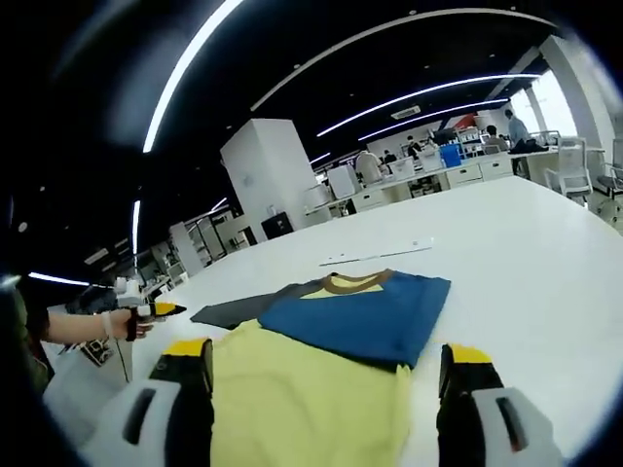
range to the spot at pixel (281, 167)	280.7 centimetres
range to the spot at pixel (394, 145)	525.2 centimetres
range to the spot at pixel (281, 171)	279.4 centimetres
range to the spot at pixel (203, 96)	169.2 centimetres
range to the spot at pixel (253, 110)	249.4 centimetres
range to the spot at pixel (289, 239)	115.7 centimetres
